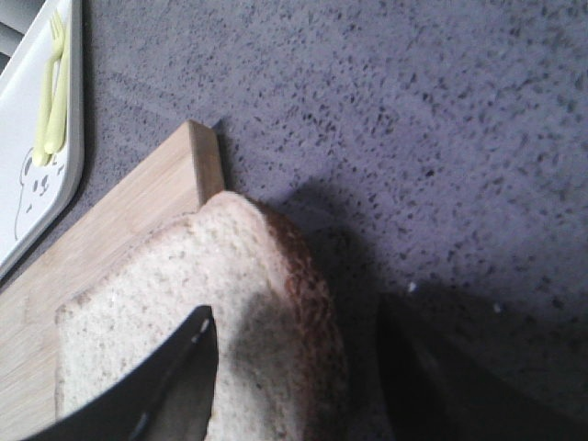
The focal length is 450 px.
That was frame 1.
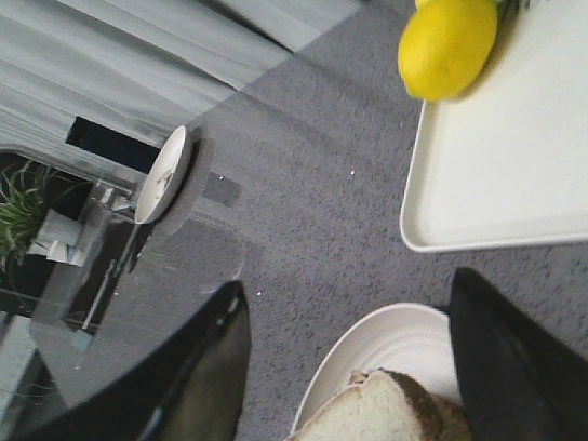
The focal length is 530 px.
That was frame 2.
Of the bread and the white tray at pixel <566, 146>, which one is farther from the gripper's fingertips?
white tray

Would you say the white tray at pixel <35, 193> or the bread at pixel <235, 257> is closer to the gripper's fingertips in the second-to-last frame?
bread

